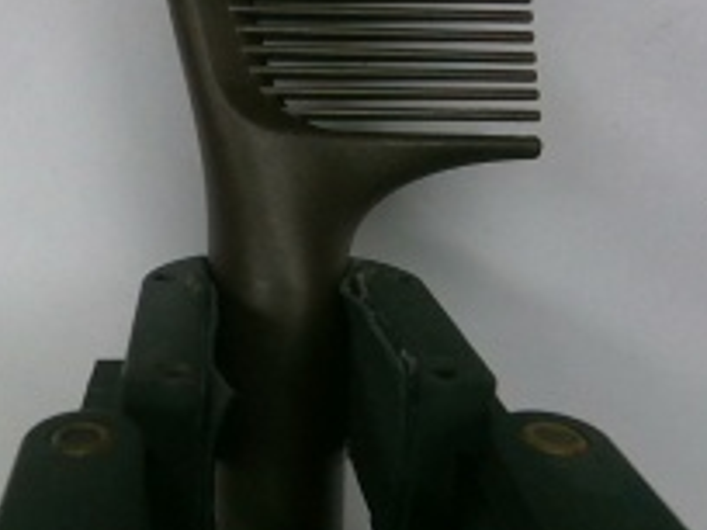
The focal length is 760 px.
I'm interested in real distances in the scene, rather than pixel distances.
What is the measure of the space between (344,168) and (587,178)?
0.067m

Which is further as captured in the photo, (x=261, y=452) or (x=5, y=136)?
(x=5, y=136)

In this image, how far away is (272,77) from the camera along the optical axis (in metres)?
0.082

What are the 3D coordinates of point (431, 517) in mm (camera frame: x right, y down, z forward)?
(7, 23, 70)

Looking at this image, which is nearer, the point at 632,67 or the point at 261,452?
the point at 261,452

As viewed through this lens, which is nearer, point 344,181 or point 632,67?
point 344,181

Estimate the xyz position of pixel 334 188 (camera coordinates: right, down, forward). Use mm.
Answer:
(-2, -8, 83)

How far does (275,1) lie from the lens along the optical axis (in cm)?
8.2

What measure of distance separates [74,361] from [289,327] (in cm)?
5.9

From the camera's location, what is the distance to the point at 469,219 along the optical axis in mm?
133

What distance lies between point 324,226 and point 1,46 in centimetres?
7.6

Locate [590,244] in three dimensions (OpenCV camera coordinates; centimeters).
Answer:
(3.9, -0.3, 13.7)

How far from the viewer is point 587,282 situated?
137mm

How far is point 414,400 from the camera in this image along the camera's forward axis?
6.7 centimetres

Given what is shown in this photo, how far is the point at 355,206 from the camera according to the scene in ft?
0.275

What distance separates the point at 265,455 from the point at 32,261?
0.066m

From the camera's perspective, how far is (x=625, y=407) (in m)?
0.138

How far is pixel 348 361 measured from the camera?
0.083 m

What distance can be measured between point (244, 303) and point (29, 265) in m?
0.060

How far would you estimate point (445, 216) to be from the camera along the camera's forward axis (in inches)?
5.23

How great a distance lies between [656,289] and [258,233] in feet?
0.275
